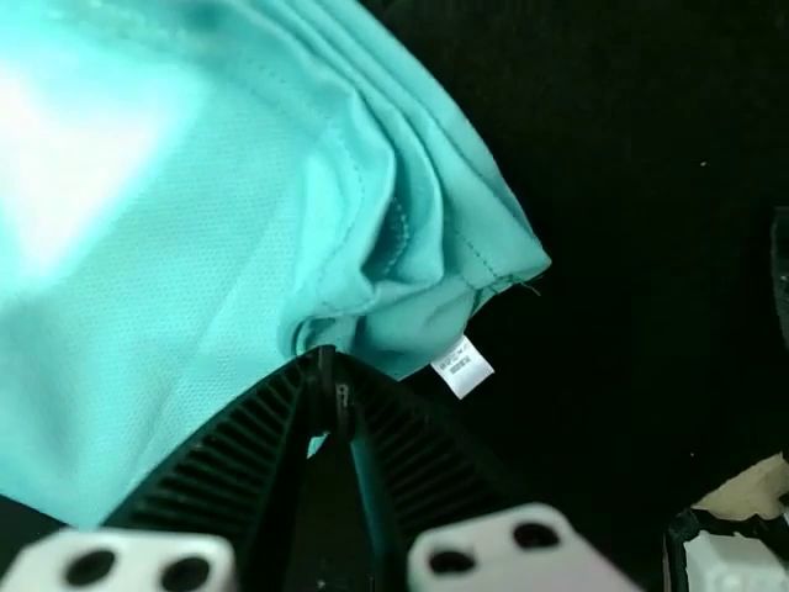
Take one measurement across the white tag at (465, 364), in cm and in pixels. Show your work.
Real size ≈ 1.5 cm
Edge pixels: (445, 381), (480, 352)
Size in the image = √((480 - 445)² + (381 - 352)²) = 45 px
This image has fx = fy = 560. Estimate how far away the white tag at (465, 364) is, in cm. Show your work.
Depth = focal length × real size / size in the image = 560 × 1.5 / 45 = 18.7 cm
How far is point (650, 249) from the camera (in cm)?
16.8
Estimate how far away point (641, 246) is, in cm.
16.7
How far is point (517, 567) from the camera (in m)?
0.07
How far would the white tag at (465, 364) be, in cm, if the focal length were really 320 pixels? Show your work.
Depth = focal length × real size / size in the image = 320 × 1.5 / 45 = 10.7 cm
